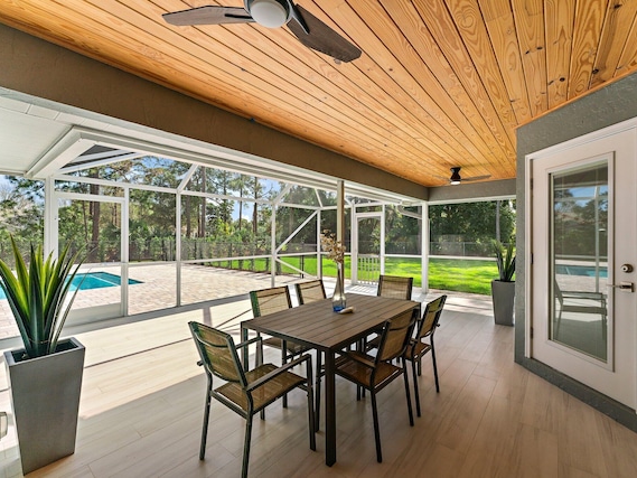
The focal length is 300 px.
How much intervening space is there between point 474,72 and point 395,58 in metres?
0.60

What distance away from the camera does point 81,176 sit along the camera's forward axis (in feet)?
15.4

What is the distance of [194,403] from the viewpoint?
249 centimetres

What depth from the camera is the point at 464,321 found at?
183 inches

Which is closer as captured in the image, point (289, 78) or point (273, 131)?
point (289, 78)

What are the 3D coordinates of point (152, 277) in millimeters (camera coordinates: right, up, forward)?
(-2880, -667, 5401)

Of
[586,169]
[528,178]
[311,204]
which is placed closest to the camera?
[586,169]

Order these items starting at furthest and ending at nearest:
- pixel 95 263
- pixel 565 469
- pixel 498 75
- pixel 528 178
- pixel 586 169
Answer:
pixel 95 263, pixel 528 178, pixel 586 169, pixel 498 75, pixel 565 469

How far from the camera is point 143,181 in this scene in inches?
208

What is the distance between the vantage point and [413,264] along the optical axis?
7338 mm

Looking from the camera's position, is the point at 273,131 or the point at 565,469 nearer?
the point at 565,469

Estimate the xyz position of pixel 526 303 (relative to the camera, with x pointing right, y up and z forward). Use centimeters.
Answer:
(214, -66, 295)

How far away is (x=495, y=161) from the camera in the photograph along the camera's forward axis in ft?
14.7

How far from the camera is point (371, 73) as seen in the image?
6.57 ft

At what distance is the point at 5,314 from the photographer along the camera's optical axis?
4.34 m

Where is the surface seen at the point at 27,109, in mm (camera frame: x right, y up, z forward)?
(-1910, 856, 2079)

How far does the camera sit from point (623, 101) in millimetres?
2063

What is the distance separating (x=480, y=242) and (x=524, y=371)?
400 centimetres

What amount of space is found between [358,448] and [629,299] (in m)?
2.18

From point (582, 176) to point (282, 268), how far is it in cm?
615

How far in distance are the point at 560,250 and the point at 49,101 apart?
157 inches

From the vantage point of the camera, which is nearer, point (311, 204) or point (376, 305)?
point (376, 305)

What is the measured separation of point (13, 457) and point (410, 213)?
7120 millimetres
